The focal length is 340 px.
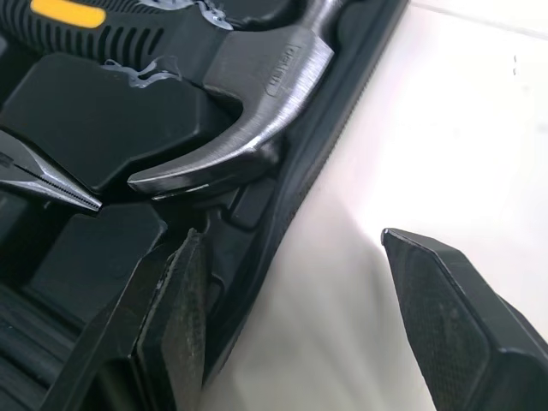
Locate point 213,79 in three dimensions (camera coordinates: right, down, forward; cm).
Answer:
(-1.9, -4.2, 11.2)

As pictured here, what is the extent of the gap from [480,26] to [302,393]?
163 millimetres

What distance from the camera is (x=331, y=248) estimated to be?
11.9cm

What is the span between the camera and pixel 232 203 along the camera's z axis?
0.110m

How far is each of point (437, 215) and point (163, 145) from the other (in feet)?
0.317

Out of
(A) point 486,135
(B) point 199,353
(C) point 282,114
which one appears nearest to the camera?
(B) point 199,353

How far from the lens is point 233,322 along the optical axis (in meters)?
0.101

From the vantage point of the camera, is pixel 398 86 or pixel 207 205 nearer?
pixel 207 205

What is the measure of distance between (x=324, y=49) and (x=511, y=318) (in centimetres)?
9.2

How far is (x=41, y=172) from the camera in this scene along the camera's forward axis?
11.5 cm

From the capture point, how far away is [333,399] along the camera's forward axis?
10.4 cm

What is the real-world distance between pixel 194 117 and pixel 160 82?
0.019 m

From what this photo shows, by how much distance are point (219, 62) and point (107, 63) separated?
0.139 feet

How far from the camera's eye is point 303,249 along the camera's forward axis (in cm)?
12.0

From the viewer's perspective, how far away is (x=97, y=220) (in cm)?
11.0

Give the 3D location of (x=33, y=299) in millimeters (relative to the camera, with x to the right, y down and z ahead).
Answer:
(-74, 30, 105)

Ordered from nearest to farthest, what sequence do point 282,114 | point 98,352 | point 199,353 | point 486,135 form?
point 98,352, point 199,353, point 282,114, point 486,135

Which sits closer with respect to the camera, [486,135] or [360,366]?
[360,366]

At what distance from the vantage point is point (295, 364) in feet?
0.354

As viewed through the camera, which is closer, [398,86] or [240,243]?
[240,243]

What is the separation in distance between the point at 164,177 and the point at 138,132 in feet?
0.070

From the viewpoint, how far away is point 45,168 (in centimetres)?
11.5

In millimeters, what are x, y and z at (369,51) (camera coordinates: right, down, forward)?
(34, -54, 118)
